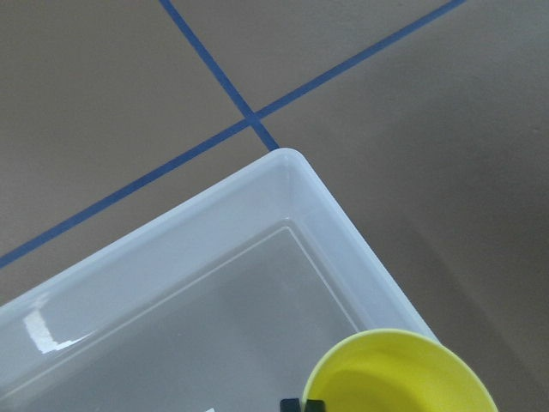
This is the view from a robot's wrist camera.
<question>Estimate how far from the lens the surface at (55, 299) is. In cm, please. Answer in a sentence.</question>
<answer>The camera is separated from the surface at (55, 299) by 27.6 cm.</answer>
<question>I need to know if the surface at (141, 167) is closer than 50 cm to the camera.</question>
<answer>yep</answer>
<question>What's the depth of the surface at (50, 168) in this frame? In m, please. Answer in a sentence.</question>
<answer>The distance from the camera to the surface at (50, 168) is 0.385 m.</answer>
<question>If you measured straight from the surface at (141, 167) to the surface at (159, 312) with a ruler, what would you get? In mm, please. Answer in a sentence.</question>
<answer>A string stretched from the surface at (141, 167) to the surface at (159, 312) would measure 137 mm.</answer>
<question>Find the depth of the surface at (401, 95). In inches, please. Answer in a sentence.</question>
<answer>The surface at (401, 95) lies at roughly 15.0 in from the camera.</answer>
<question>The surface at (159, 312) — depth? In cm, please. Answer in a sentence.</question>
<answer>The distance from the camera to the surface at (159, 312) is 32.2 cm.</answer>
